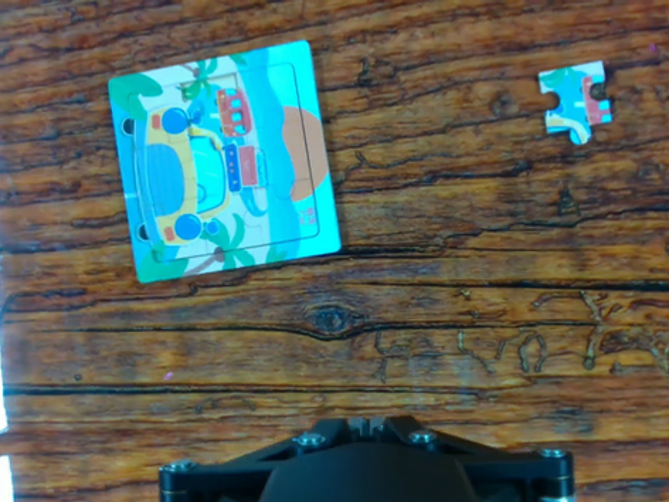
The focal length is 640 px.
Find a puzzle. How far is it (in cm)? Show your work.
Location: (581, 112)
Opposite edges: (569, 67), (582, 144)
Size in the image = √((582 − 569)² + (144 − 67)²) = 78 px
Actual size ≈ 5.2 cm
Distance = focal length × actual size / size in the image = 640 × 5.2 / 78 = 42.7 cm
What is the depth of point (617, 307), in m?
0.43
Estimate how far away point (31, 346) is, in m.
0.48
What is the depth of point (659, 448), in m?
0.43
